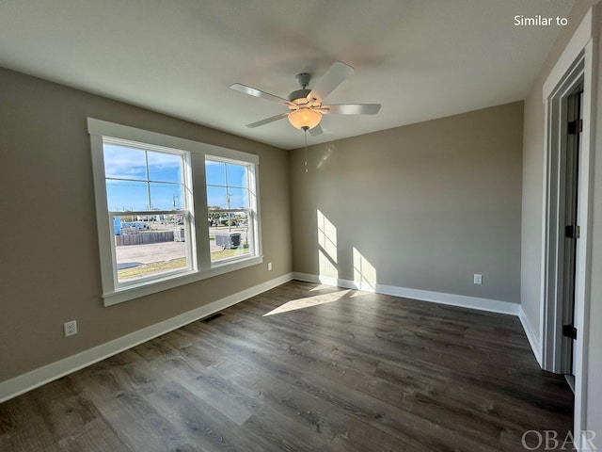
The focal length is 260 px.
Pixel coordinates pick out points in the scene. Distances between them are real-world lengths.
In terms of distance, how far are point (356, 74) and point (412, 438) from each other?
2.64 metres

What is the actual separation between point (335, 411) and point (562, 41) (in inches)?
113

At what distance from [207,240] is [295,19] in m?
2.68

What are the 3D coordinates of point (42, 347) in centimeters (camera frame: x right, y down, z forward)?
(-214, 100, 211)

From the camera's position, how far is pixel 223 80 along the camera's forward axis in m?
2.23

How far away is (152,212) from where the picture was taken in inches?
114

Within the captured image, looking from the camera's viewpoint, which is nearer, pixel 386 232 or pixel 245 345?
pixel 245 345

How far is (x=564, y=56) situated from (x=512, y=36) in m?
0.36

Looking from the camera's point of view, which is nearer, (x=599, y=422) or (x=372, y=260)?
(x=599, y=422)

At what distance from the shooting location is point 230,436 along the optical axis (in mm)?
1554

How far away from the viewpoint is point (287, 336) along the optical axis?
2.77 meters

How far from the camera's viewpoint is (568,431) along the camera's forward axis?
149 cm

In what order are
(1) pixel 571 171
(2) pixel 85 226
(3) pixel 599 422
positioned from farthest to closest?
1. (2) pixel 85 226
2. (1) pixel 571 171
3. (3) pixel 599 422

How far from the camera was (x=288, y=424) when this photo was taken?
1628mm

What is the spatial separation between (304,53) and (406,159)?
235cm

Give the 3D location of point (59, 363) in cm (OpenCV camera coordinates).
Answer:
(-207, 118, 219)

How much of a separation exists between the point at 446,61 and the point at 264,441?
117 inches

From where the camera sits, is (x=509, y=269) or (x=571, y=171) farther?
(x=509, y=269)

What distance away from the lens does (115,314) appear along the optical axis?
2.56m

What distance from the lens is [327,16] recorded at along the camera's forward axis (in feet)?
5.00

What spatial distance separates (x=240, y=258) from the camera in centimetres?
399

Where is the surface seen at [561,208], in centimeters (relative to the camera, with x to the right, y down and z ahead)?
(193, -13, 189)

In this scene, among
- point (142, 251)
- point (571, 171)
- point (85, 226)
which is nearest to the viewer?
point (571, 171)
